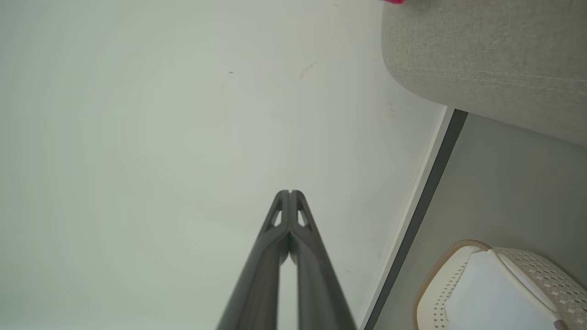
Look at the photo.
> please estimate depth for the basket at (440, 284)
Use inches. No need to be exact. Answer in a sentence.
The estimated depth of the basket at (440, 284) from the camera is 19 inches.
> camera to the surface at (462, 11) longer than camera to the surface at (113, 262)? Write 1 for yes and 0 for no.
0
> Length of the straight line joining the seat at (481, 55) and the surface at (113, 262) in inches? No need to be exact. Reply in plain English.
Straight-line distance, the seat at (481, 55) to the surface at (113, 262): 38 inches.
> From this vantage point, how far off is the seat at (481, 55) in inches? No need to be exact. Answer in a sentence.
As far as I can tell, the seat at (481, 55) is 7 inches from the camera.
